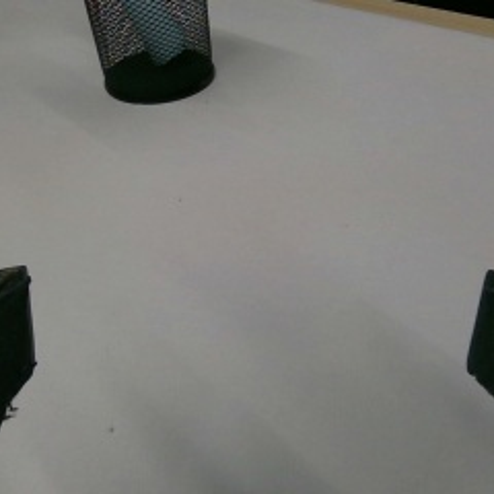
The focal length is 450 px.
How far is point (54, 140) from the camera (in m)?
0.290
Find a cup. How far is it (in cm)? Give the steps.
Pixel: (155, 46)
Edges: (99, 52), (210, 52)
Apparent span = 210 - 99 = 111 px
Real span: about 7.6 cm
Distance from the camera = focal length * real span / apparent span = 450 * 7.6 / 111 = 30.8 cm
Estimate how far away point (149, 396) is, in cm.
16.1
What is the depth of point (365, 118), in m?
0.275
